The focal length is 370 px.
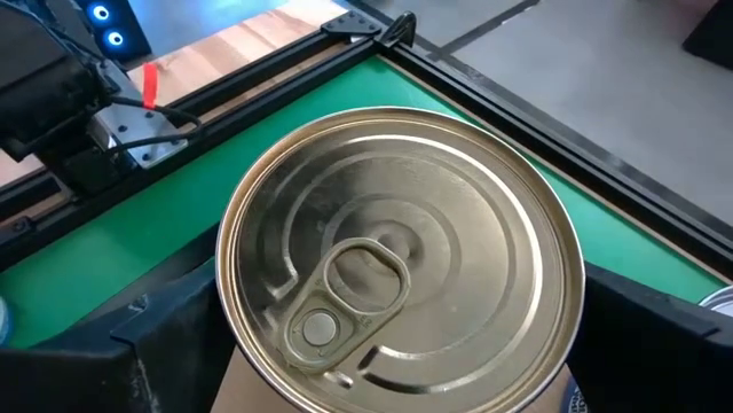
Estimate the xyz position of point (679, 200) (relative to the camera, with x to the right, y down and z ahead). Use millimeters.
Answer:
(1219, -26, 1428)

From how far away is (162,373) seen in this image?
0.07m

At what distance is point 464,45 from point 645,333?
6.858 feet

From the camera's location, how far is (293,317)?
0.264ft

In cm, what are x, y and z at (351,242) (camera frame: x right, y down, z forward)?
(-0.3, 0.8, 8.9)

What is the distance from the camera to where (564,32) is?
2.01m

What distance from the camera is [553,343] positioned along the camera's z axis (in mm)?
78

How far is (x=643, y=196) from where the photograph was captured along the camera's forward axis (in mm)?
373

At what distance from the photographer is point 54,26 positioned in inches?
10.00

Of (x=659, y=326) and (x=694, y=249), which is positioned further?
(x=694, y=249)

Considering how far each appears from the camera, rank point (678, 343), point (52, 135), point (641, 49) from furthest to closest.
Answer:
1. point (641, 49)
2. point (52, 135)
3. point (678, 343)

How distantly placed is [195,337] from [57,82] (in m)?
0.27

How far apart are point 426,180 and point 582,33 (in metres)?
2.43

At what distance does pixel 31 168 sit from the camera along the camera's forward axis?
0.35 m

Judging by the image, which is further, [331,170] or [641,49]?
[641,49]

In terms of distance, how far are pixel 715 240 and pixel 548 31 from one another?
6.722 ft

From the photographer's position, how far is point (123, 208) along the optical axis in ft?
1.16

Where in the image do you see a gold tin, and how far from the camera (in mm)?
(396, 258), 87 mm
